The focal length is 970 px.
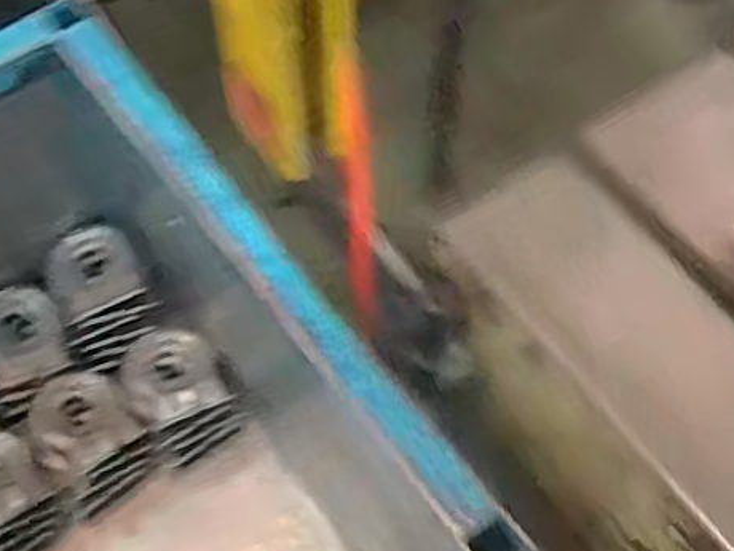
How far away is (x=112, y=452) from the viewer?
0.950 meters

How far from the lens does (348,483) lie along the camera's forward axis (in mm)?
990

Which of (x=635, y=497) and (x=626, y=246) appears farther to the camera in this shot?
(x=626, y=246)

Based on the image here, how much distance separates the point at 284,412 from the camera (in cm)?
101.3

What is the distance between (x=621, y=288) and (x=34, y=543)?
619mm

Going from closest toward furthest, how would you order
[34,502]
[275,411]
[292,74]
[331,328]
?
[292,74], [331,328], [34,502], [275,411]

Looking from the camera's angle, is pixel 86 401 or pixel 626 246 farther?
pixel 86 401

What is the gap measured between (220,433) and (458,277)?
41.5 cm

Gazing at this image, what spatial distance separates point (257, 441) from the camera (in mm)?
1009

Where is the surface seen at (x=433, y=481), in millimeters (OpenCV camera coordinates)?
(44, 138, 647)

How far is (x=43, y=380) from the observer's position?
3.293ft

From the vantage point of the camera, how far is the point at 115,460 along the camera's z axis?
37.65 inches

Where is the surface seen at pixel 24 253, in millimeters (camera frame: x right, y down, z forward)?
(-378, -25, 1063)

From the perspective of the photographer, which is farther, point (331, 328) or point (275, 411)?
point (275, 411)

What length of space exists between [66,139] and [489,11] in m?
1.436

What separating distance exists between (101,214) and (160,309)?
12.9cm

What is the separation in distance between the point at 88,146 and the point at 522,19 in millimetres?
1464

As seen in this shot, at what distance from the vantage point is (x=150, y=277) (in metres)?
1.033

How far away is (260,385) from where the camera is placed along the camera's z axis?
101.6 centimetres

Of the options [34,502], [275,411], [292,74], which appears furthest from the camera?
[275,411]

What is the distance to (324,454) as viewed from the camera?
3.278 feet

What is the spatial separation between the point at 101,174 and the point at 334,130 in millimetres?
497

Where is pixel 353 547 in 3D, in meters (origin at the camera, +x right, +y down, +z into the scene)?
(-0.014, 0.275, 0.972)
